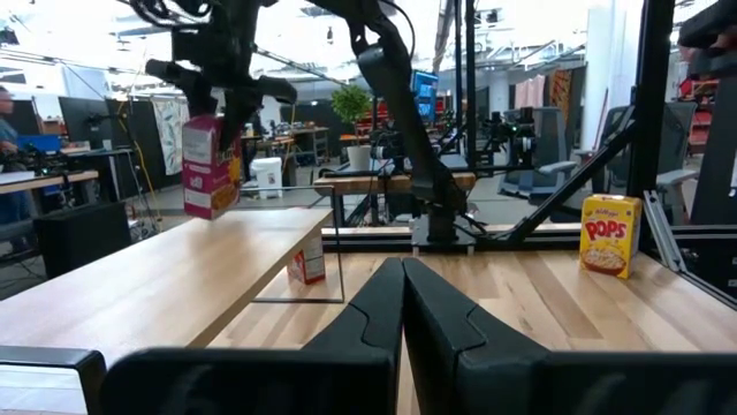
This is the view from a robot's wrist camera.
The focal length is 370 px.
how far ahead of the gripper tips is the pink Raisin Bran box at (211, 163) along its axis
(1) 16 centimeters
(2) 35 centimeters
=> (2) 35 centimeters
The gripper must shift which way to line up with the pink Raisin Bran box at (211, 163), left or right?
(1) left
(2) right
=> (1) left
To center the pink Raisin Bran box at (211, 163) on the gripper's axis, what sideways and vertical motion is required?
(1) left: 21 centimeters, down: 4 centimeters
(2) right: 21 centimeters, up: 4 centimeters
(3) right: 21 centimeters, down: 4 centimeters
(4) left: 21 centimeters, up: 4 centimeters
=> (1) left: 21 centimeters, down: 4 centimeters
